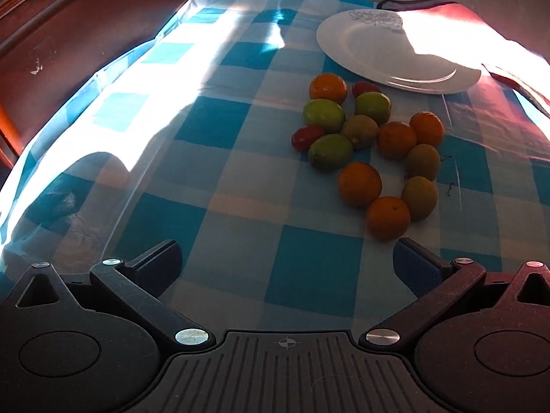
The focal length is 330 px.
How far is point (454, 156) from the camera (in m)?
0.260
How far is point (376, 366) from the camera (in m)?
0.051
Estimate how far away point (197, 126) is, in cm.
28.2
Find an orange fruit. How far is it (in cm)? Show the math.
Location: (359, 179)
Edge pixels: (343, 167), (373, 200)
Apparent size = √((373 − 343)² + (200 − 167)²) = 45 px
Physical size ≈ 3.0 cm
Depth = focal length × physical size ÷ apparent size = 330 × 3.0 ÷ 45 = 22.0 cm
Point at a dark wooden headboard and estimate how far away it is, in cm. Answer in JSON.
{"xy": [29, 36], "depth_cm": 20.6}
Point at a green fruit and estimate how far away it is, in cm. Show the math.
Location: (322, 112)
Edge pixels: (304, 106), (343, 122)
Apparent size = √((343 − 304)² + (122 − 106)²) = 42 px
Physical size ≈ 3.5 cm
Depth = focal length × physical size ÷ apparent size = 330 × 3.5 ÷ 42 = 27.5 cm
